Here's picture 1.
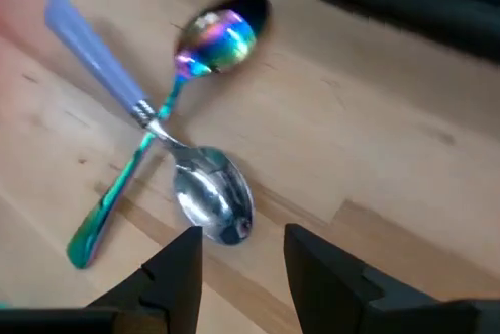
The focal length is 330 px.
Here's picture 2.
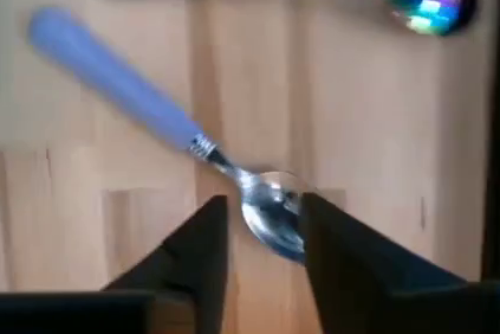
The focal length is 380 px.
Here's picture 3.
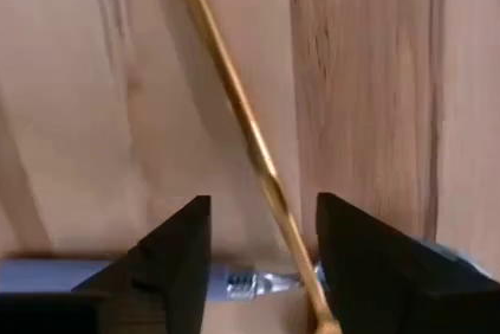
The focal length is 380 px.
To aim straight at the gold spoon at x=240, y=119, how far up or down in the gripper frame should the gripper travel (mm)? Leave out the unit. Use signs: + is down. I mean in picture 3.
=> -23
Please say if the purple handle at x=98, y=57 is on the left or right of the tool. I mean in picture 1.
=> left
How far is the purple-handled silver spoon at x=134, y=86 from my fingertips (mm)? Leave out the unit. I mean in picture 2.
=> 87
